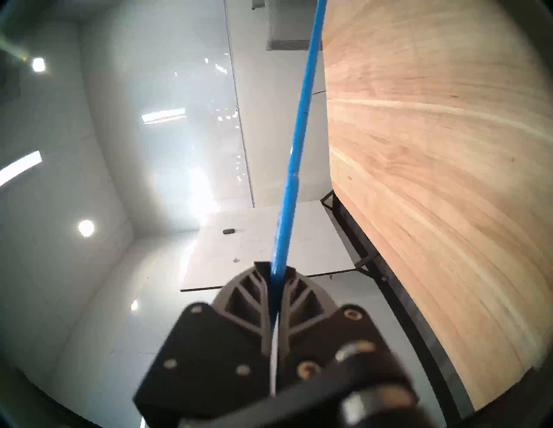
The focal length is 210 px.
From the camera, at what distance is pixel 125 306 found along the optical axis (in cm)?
181.7

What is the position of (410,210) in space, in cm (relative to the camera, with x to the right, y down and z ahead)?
(22.4, -0.4, 33.1)

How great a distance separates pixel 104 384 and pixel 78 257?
1265 millimetres

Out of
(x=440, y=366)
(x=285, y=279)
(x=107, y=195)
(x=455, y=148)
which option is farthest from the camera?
(x=107, y=195)

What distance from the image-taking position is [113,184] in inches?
96.89

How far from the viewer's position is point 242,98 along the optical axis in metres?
2.198

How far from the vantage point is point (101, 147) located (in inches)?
88.33

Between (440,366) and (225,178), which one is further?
(225,178)

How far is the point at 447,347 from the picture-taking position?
247mm

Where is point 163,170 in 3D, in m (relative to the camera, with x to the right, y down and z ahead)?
(-1.367, -0.515, 2.478)

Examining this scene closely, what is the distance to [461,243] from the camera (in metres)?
0.229

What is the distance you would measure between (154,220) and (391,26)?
3.149 meters

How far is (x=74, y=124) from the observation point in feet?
5.865

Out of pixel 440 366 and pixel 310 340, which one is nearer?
pixel 310 340

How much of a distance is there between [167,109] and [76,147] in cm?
107.3

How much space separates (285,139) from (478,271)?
2.447 m

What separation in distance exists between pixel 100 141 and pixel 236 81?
1.763 m

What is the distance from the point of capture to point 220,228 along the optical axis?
2337 millimetres

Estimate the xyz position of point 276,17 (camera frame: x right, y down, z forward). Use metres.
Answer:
(0.005, -0.801, 0.743)

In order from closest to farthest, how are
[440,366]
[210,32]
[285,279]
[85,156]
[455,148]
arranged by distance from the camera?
[285,279]
[455,148]
[440,366]
[210,32]
[85,156]

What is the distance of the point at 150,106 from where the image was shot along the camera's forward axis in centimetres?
211.2

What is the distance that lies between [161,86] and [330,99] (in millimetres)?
2198

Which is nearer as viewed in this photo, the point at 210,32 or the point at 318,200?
the point at 210,32
